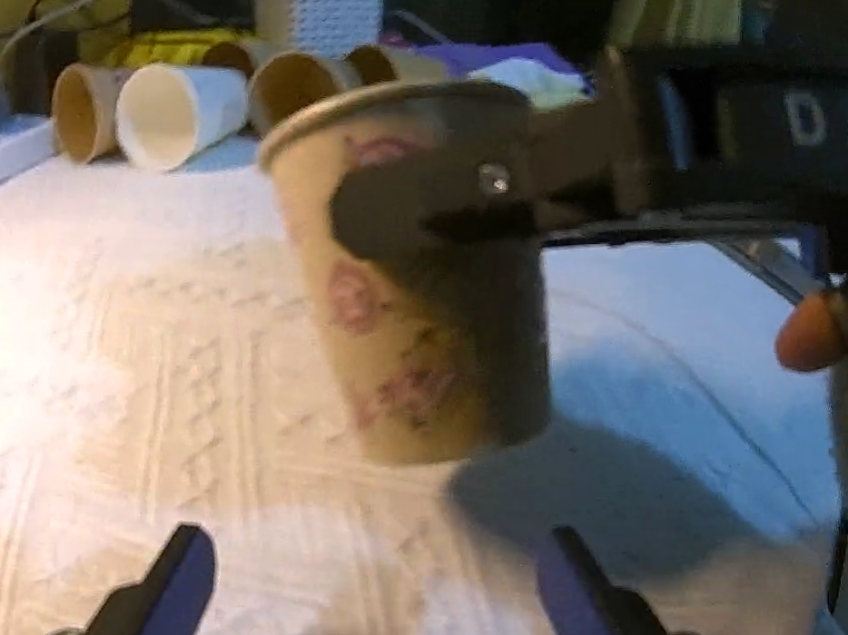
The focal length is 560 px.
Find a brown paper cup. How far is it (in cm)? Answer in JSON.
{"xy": [432, 343], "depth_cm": 11.5}
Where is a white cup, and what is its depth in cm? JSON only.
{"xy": [175, 113], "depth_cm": 30.3}
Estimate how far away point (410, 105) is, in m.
0.102
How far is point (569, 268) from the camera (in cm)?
28.8
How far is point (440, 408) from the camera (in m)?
0.119
